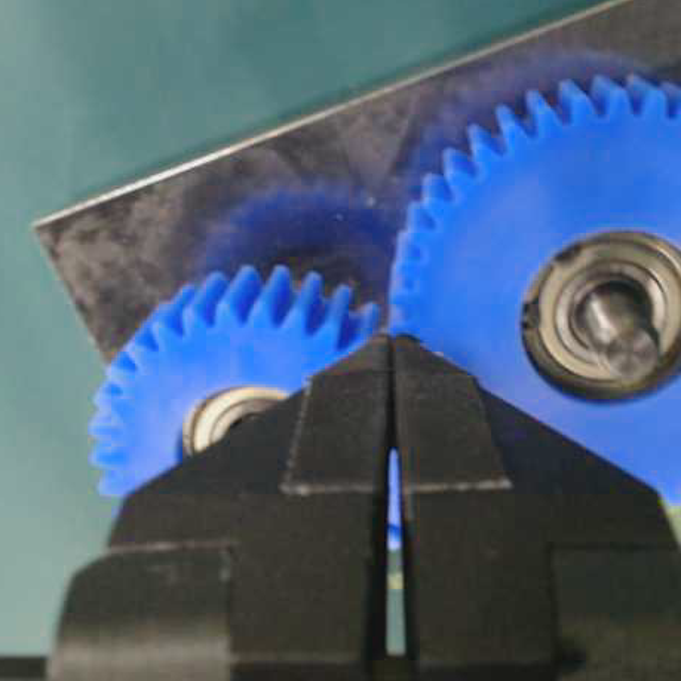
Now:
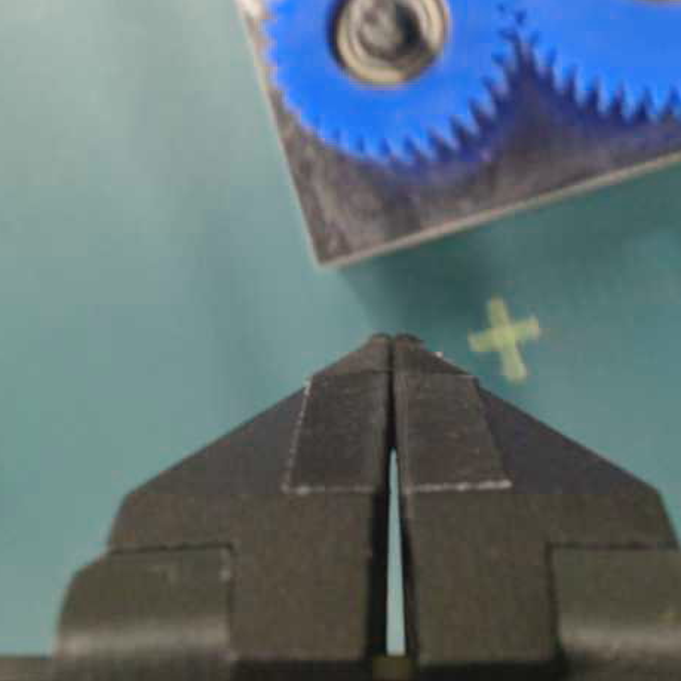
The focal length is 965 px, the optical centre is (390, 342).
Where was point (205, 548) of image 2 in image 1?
on the gripper
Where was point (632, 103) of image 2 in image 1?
hidden
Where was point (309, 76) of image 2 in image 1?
hidden
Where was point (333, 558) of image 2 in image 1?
on the gripper
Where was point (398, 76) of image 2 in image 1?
hidden
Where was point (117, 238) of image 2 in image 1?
out of view
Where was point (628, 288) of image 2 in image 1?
hidden
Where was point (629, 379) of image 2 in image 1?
hidden
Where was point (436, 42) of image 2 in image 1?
hidden
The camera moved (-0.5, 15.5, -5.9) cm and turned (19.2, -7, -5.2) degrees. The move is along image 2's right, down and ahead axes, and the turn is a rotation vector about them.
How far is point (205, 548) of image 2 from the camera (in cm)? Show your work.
Match in image 1: it moves with the camera, so can't triangulate
Depth by eye ≈ 8.2 cm
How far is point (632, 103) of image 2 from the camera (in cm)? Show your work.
Match in image 1: hidden, so can't triangulate
Depth by eye ≈ 22.5 cm
